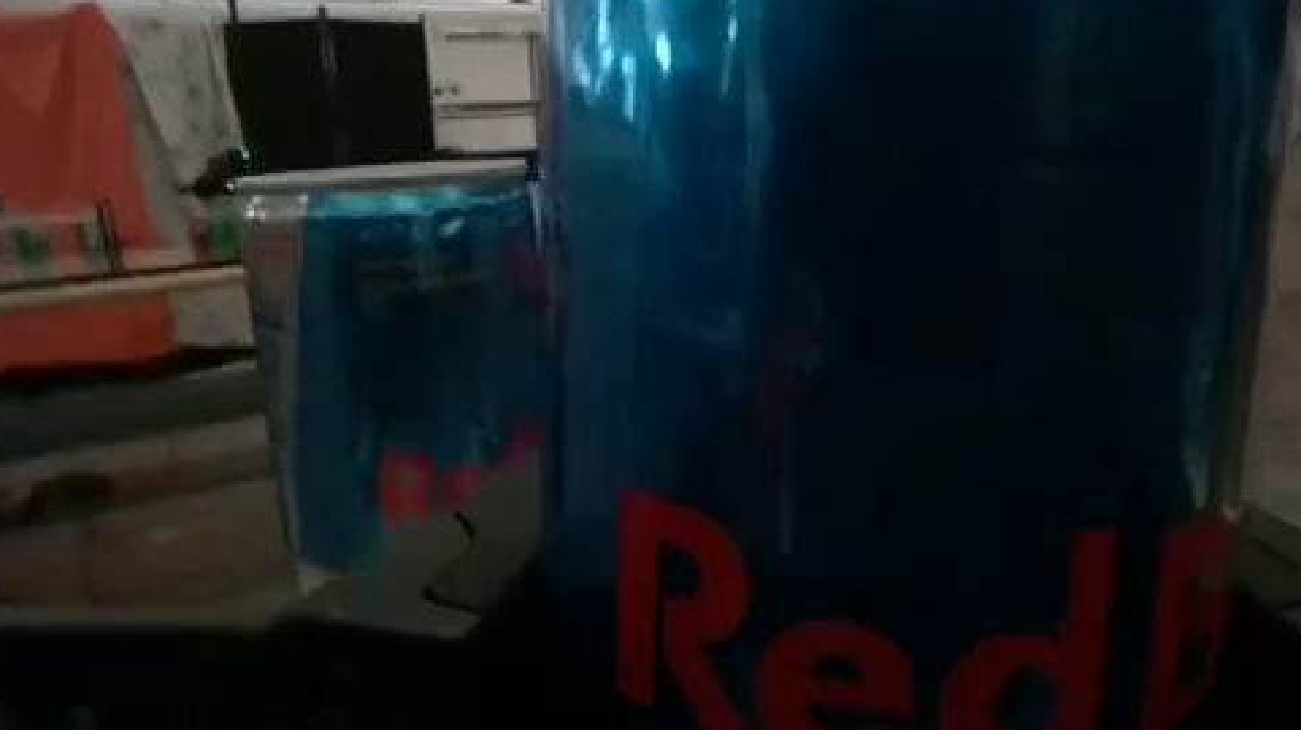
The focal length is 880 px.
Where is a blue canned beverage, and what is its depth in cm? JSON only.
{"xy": [918, 285], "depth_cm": 5.4}
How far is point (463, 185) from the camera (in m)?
0.162
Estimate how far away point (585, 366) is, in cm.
6.3
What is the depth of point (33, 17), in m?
3.393
